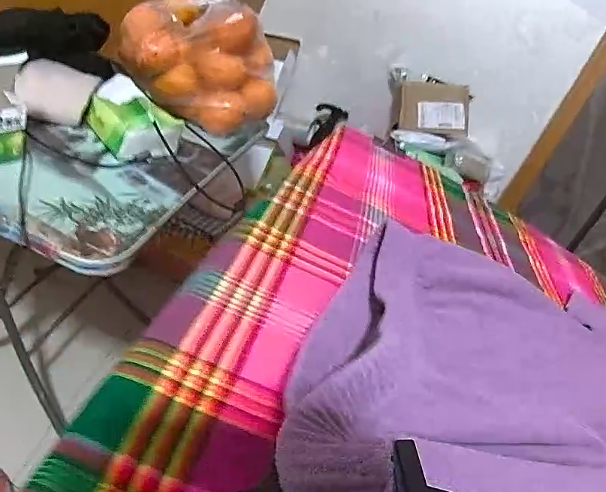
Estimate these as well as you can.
How far into the scene is the spot at 603,289, counting from the camera? 55.5cm.
How far into the scene is the soft purple fleece garment @ 510,358, counting from the camera? 27.4cm.
How far into the scene is the spot at 101,378, counting from the camera? 92.6cm.
